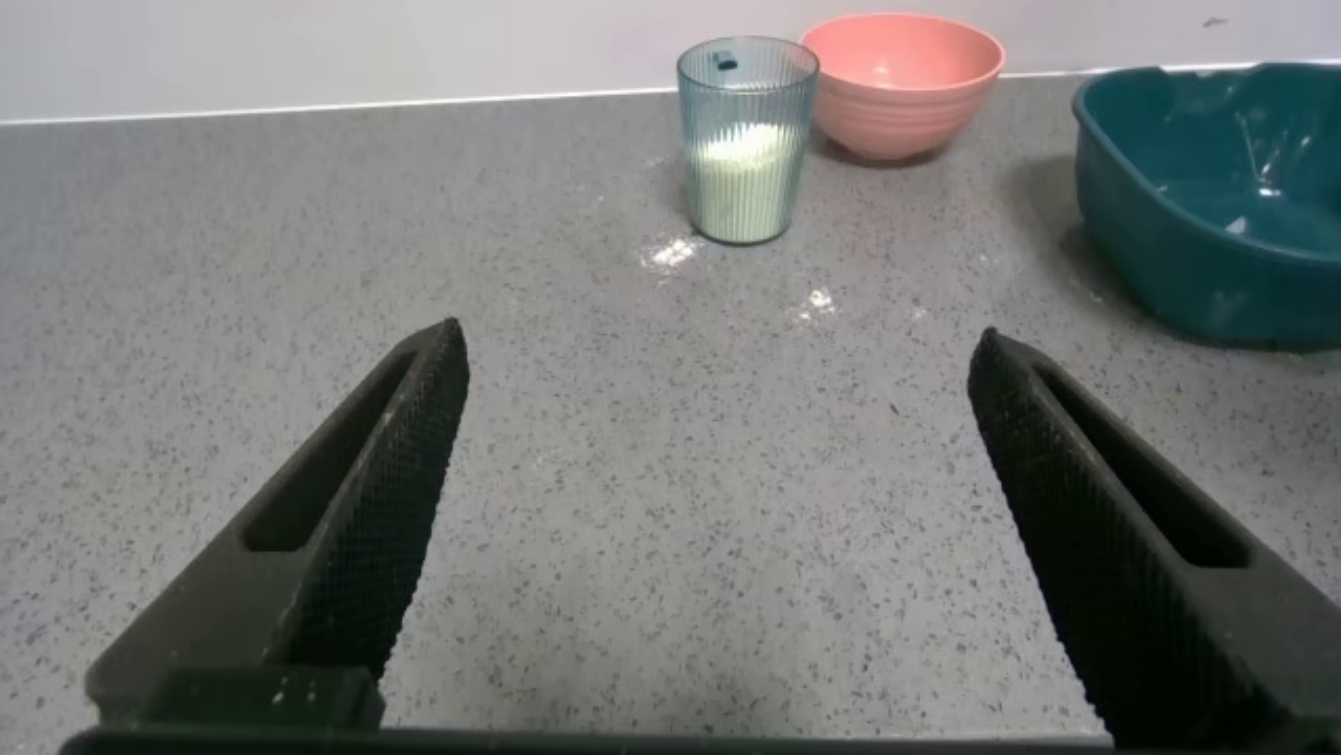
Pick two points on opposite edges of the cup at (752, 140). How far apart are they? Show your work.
Real size ≈ 7.4 cm
Edge pixels: (684, 140), (807, 140)
Size in pixels = 807 − 684 = 123 px
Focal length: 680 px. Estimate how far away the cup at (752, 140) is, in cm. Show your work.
Distance = focal length × real size ÷ size in pixels = 680 × 7.4 ÷ 123 = 40.9 cm
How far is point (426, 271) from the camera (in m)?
0.452
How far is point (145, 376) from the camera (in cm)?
39.0
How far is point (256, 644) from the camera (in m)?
0.064
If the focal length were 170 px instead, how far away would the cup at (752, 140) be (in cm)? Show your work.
Distance = focal length × real size ÷ size in pixels = 170 × 7.4 ÷ 123 = 10.2 cm
